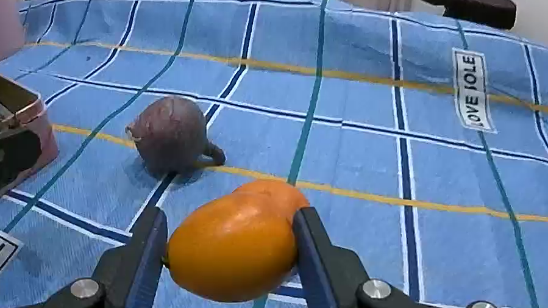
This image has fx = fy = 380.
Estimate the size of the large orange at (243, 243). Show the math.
Real size ≈ 3.8 cm
Edges: (173, 279), (288, 222)
Size in pixels = √((288 - 173)² + (279 - 222)²) = 128 px
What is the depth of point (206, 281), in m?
0.100
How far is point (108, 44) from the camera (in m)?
0.434
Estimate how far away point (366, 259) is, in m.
0.176
